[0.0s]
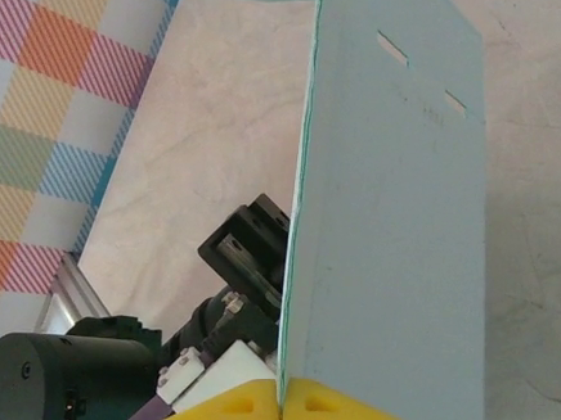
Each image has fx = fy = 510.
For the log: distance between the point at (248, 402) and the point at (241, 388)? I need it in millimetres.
4
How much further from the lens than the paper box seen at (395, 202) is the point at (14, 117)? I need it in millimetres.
570
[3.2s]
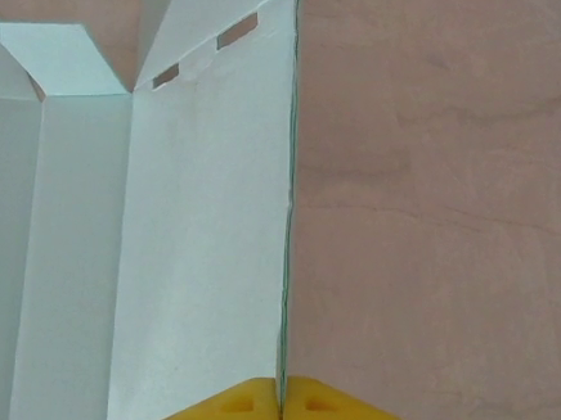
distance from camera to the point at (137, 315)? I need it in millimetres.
200
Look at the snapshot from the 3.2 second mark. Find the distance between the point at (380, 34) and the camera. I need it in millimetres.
240
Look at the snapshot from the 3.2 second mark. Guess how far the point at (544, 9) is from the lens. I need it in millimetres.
256
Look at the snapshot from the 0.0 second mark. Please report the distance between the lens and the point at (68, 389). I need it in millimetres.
180
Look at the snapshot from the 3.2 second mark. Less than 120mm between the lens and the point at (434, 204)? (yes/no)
No
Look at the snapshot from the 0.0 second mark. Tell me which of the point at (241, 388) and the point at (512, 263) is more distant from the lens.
point at (512, 263)
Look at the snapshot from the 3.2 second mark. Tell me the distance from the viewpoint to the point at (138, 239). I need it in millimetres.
205
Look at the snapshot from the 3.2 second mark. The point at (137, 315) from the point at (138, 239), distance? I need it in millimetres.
30
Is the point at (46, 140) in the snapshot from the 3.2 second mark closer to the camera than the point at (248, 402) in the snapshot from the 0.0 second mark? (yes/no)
No
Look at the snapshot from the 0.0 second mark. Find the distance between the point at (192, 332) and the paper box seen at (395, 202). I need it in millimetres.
126
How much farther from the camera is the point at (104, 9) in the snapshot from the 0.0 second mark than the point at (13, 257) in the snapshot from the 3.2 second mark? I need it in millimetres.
536
